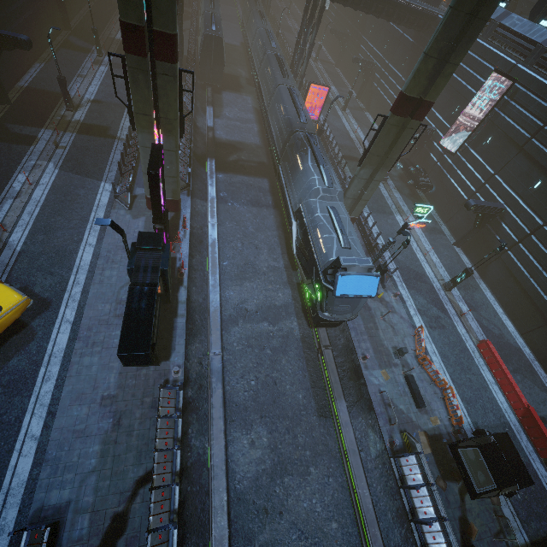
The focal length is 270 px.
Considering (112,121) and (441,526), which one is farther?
(112,121)

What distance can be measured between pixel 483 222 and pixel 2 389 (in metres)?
32.9

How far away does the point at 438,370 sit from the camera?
1744cm

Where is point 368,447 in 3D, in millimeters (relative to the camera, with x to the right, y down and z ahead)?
(5031, 9181, 14438)

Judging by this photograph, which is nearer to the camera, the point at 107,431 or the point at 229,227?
the point at 107,431

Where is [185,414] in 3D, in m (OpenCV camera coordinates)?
(-4.13, 6.63, 12.89)

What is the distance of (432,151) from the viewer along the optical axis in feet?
96.1

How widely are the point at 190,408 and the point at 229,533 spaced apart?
5.07 meters

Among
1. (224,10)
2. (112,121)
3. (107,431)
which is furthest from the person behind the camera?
(224,10)

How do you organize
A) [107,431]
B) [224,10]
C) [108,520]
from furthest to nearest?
[224,10], [107,431], [108,520]

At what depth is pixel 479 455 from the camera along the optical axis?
12.8 metres

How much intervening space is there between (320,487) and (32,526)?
36.8 ft

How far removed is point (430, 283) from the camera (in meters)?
22.1

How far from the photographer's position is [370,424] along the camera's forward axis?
1485cm

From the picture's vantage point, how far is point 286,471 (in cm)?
1321

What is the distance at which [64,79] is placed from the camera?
2150 centimetres

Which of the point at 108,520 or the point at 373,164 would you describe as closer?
the point at 108,520

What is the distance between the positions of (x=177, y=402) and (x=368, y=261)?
11743 millimetres

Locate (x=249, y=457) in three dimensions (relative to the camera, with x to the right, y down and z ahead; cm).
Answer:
(-113, 886, 1316)

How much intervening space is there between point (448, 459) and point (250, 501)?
34.2 ft

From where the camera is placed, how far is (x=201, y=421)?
43.8ft

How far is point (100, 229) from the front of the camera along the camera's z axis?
56.3 ft

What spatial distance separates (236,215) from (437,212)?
70.0 ft
